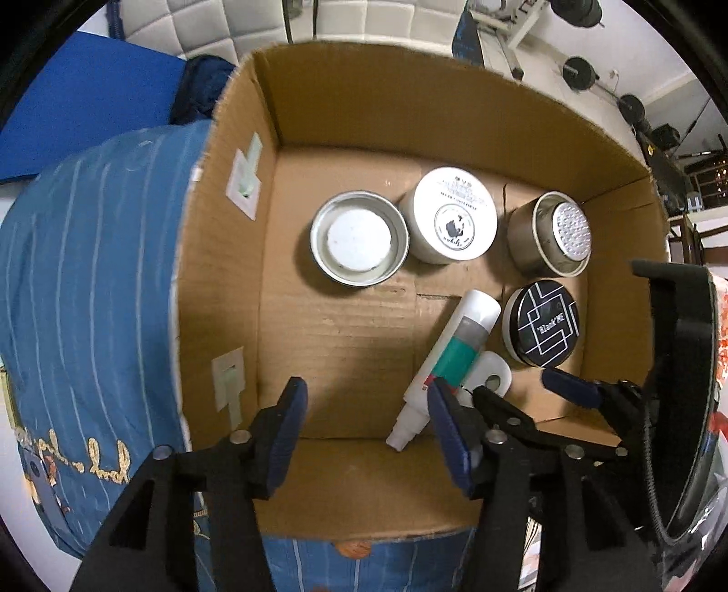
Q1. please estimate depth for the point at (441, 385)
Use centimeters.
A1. It's about 10.5 cm away.

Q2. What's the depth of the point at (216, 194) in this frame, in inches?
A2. The point at (216, 194) sits about 4.6 in away.

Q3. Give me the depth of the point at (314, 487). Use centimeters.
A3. 13.8 cm, roughly.

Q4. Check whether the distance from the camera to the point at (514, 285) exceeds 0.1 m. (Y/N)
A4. Y

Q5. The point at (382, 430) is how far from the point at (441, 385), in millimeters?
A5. It's about 126 mm.

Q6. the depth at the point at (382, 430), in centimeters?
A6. 21.0 cm from the camera.

